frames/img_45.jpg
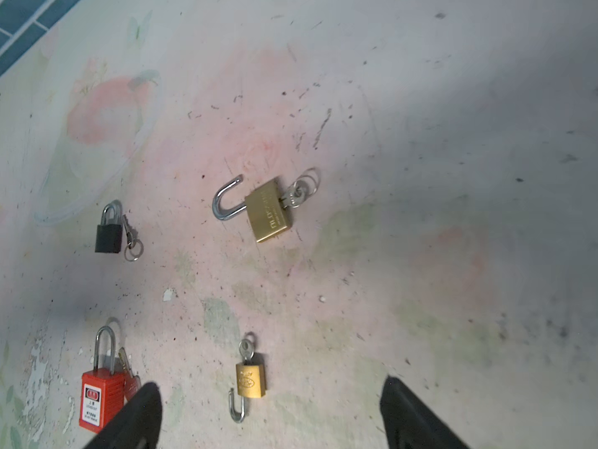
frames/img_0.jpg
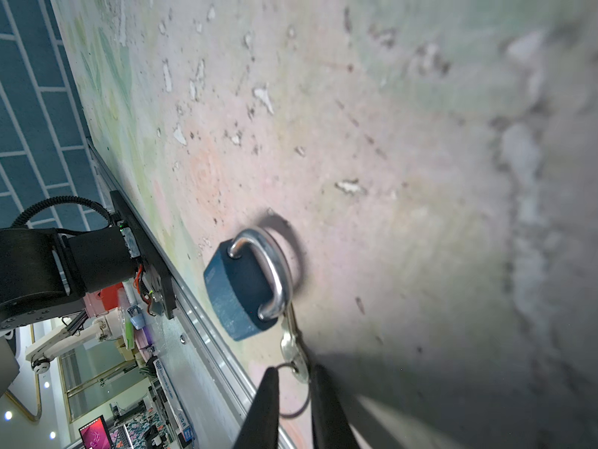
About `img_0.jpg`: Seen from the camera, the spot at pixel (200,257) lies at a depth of 16.3 centimetres.
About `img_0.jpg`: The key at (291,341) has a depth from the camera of 9.6 centimetres.
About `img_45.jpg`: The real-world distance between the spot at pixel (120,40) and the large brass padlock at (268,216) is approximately 31.1 centimetres.
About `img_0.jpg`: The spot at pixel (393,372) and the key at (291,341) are 4.1 centimetres apart.
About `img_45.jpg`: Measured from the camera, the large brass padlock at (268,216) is 20.5 centimetres away.
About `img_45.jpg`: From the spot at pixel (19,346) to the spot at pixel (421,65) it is 53.8 centimetres.
